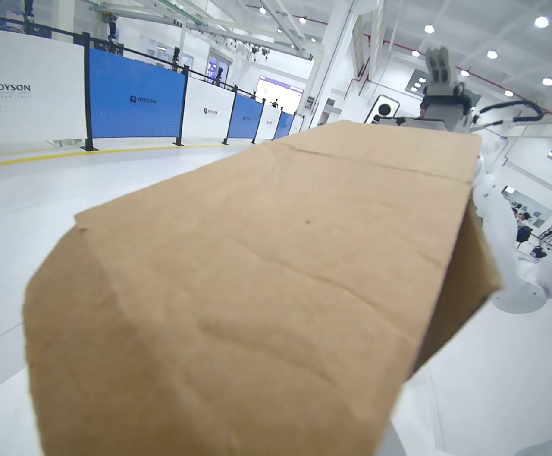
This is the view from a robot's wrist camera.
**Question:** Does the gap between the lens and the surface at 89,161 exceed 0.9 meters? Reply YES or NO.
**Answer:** YES

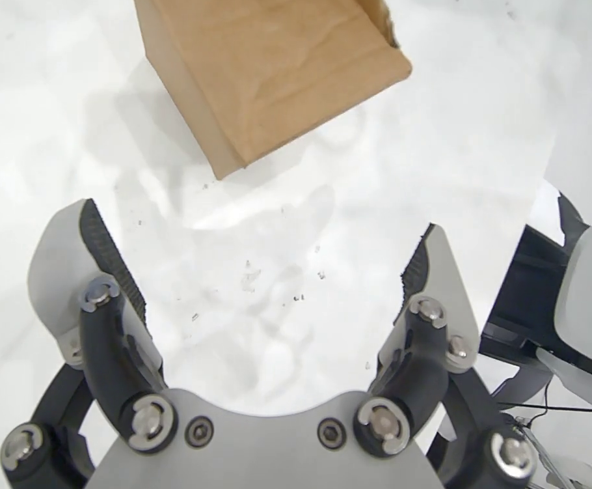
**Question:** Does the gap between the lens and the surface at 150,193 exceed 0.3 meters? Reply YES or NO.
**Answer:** NO

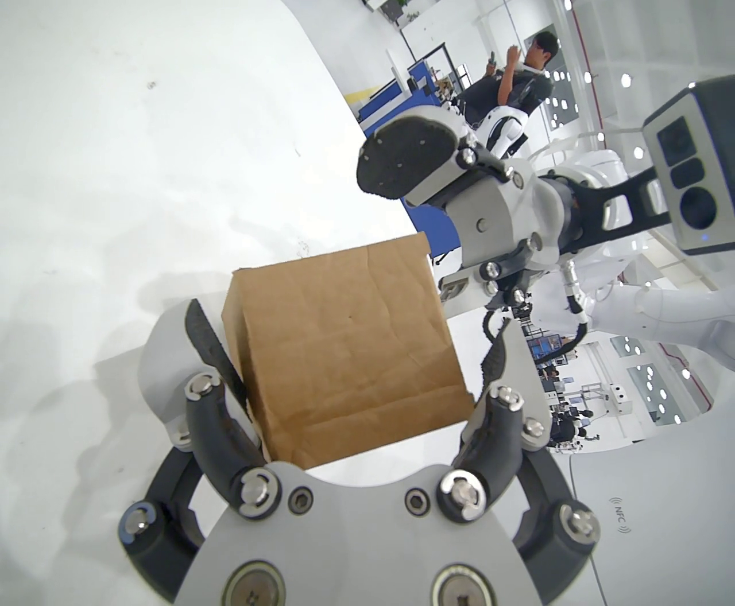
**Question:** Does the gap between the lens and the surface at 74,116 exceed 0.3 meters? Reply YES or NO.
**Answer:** NO

